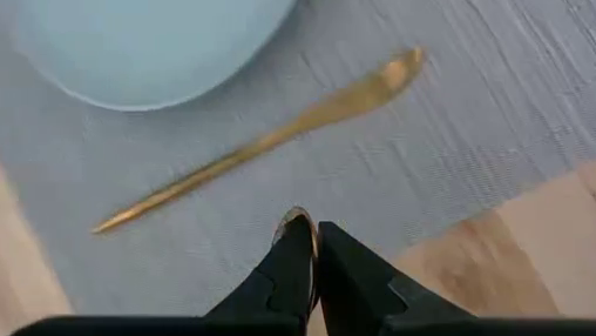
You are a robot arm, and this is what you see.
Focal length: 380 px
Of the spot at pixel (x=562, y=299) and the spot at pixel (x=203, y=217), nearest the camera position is the spot at pixel (x=562, y=299).
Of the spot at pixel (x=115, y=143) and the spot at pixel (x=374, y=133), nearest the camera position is the spot at pixel (x=374, y=133).
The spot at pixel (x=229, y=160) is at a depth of 21.3 cm.
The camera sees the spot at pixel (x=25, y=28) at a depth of 21.3 cm.
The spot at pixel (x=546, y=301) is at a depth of 18.6 cm.
